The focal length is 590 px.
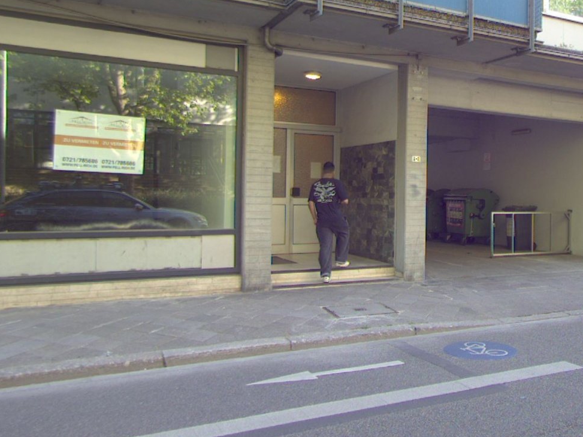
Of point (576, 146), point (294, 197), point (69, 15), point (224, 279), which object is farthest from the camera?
point (576, 146)

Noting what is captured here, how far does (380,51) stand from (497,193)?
24.6ft

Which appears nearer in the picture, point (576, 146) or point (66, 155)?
point (66, 155)

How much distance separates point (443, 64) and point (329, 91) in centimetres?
274

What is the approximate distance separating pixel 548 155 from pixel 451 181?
402 cm

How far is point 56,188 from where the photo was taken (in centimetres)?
2088

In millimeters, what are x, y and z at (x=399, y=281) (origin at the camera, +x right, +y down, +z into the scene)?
(1660, 924, 8926)

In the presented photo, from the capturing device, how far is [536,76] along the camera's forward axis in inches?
397

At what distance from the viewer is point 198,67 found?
8255 mm

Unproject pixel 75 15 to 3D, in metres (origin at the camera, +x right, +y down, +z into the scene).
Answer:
(-2.59, -2.40, 7.74)

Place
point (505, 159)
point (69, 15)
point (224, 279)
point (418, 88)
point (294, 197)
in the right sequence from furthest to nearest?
point (505, 159) > point (294, 197) > point (418, 88) > point (224, 279) > point (69, 15)

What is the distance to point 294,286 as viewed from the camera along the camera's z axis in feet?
28.3

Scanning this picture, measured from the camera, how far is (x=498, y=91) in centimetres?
1047

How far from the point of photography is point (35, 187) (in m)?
20.7

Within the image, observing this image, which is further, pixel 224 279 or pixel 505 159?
pixel 505 159

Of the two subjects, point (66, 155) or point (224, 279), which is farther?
point (224, 279)

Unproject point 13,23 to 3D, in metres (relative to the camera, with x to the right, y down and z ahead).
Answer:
(-3.16, -2.19, 7.50)

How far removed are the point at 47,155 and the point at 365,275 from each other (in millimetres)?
4643

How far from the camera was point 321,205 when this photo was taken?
344 inches

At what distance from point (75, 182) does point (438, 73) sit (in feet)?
48.0

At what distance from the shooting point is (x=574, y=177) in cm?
1243

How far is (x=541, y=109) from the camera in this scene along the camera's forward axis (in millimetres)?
10857

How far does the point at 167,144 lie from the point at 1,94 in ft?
12.9
